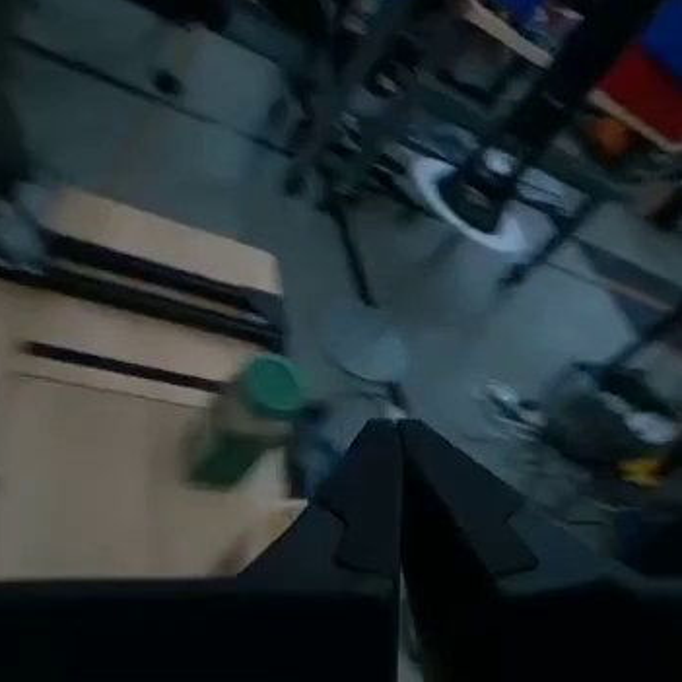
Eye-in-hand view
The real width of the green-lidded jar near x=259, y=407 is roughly 48 mm.
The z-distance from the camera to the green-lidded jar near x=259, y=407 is 382 mm.
